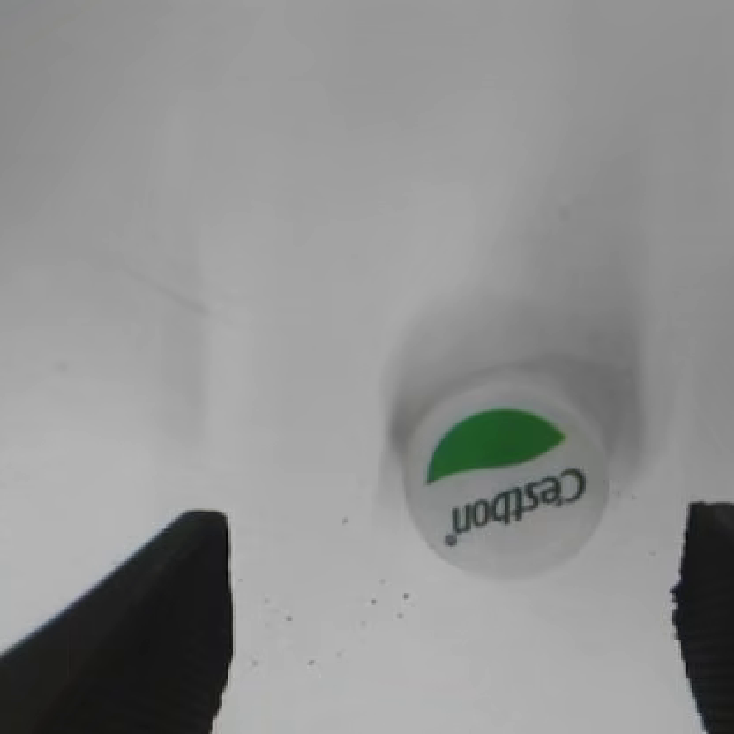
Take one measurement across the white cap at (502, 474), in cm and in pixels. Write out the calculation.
Real size ~ 2.9 cm
Endpoints: (406, 485), (606, 464)
Apparent size = sqrt((606 - 406)**2 + (485 - 464)**2) = 201 px
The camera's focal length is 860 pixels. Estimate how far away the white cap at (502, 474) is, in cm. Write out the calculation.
Distance = focal length * real size / apparent size = 860 * 2.9 / 201 = 12.4 cm
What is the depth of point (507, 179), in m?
0.128
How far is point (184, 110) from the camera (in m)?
0.131
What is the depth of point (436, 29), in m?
0.125
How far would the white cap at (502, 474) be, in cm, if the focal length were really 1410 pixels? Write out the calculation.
Distance = focal length * real size / apparent size = 1410 * 2.9 / 201 = 20.3 cm
